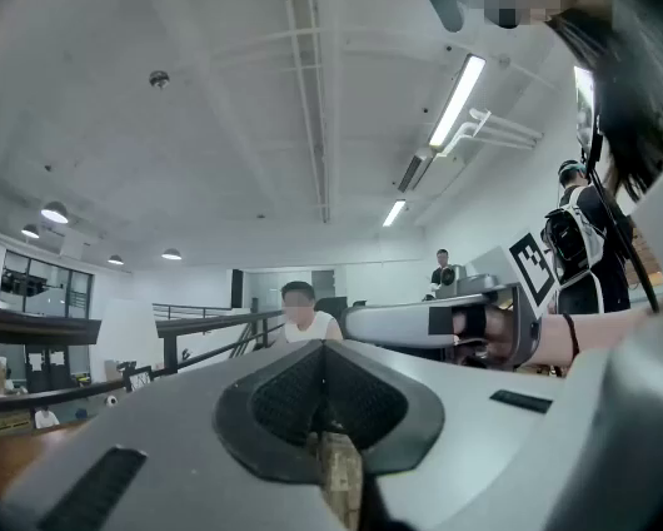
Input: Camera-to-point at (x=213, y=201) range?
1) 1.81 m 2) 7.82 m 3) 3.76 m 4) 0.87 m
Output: 3)
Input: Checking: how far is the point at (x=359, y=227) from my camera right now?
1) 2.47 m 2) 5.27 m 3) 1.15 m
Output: 2)
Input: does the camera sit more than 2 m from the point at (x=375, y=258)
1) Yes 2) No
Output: 1)
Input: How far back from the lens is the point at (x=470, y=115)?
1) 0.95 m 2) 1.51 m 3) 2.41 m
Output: 2)
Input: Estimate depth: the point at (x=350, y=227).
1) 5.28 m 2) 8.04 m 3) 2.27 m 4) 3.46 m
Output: 1)
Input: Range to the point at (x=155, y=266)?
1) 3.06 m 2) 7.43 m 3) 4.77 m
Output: 3)
